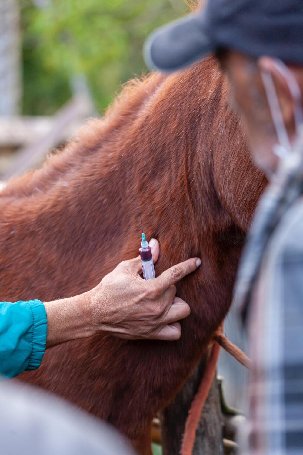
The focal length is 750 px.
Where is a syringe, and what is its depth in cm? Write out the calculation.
Position in the image: (146, 256)
Edges: (140, 210), (150, 278)
Apparent size = √((150 − 140)² + (278 − 210)²) = 69 px
Physical size ≈ 10.1 cm
Distance = focal length × physical size / apparent size = 750 × 10.1 / 69 = 109.8 cm
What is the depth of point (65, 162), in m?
1.318
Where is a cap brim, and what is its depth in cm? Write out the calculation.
Position in the image: (177, 44)
Edges: (145, 60), (205, 29)
Apparent size = √((205 − 145)² + (60 − 29)²) = 68 px
Physical size ≈ 7.5 cm
Distance = focal length × physical size / apparent size = 750 × 7.5 / 68 = 82.7 cm
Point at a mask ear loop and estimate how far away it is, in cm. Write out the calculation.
Position in the image: (276, 116)
Edges: (265, 71), (285, 155)
Apparent size = √((285 − 265)² + (155 − 71)²) = 86 px
Physical size ≈ 8.6 cm
Distance = focal length × physical size / apparent size = 750 × 8.6 / 86 = 75.0 cm
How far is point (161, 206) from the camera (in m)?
1.132
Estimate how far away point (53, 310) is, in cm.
109.4
